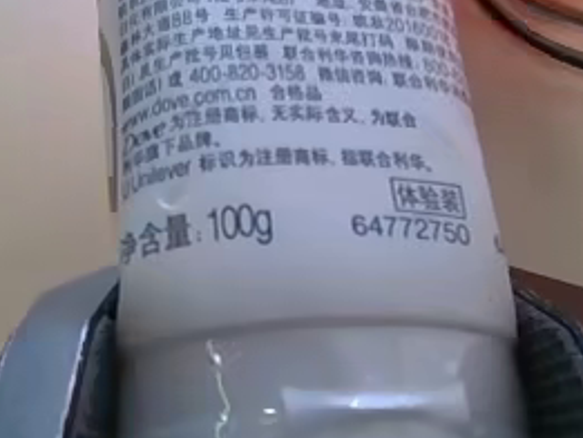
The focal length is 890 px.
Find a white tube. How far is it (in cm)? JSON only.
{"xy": [318, 311], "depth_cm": 7.0}
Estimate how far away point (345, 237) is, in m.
0.07
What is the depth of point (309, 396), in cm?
6.8
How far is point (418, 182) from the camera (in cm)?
7.8
